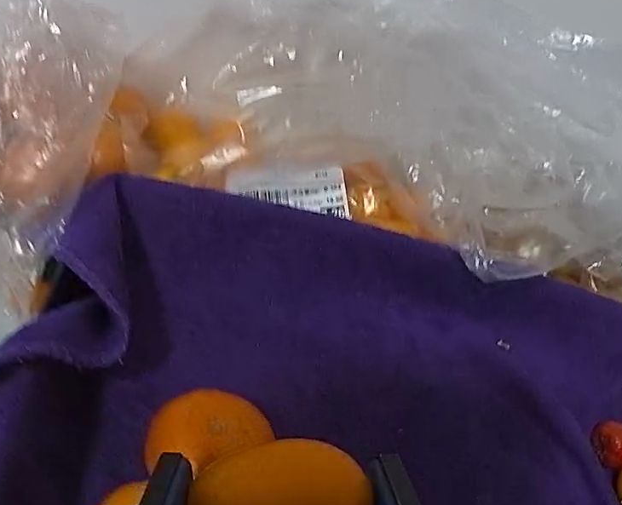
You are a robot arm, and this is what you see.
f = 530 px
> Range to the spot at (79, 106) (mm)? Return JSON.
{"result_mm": 203}
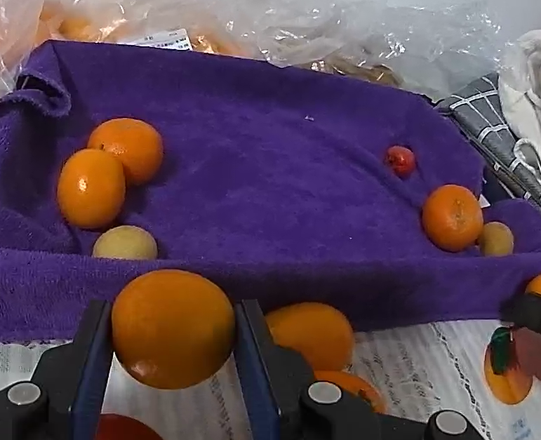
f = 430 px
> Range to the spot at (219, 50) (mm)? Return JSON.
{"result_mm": 319}
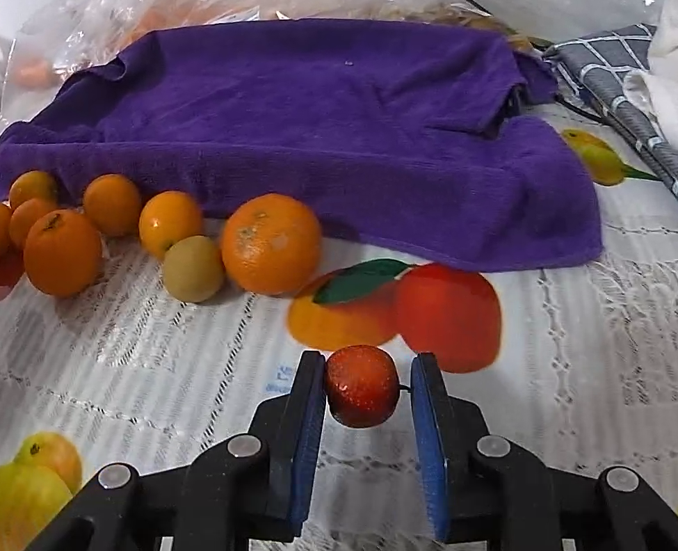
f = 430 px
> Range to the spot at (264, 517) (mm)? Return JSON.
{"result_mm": 64}
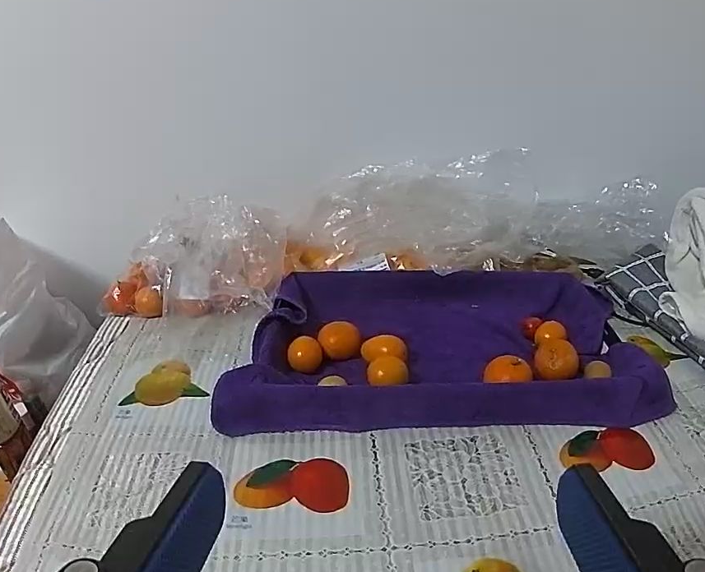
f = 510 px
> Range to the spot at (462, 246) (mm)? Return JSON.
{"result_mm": 577}
